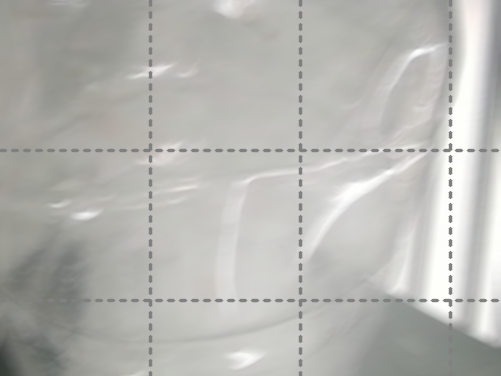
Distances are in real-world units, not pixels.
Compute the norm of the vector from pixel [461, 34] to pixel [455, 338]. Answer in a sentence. My estimate is 30.5 centimetres.
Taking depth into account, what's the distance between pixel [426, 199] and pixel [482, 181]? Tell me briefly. Close to 3.2 centimetres.
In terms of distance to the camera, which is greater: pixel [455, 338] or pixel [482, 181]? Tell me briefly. Probably pixel [482, 181].
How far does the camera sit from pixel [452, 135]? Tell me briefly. 35.8 centimetres.
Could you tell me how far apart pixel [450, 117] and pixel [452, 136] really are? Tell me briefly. 1.1 centimetres or so.
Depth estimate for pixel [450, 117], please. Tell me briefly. Looks like 35.9 centimetres.
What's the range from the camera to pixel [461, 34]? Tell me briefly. Roughly 36.4 centimetres from the viewpoint.
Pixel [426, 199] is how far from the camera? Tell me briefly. 35.5 centimetres or so.
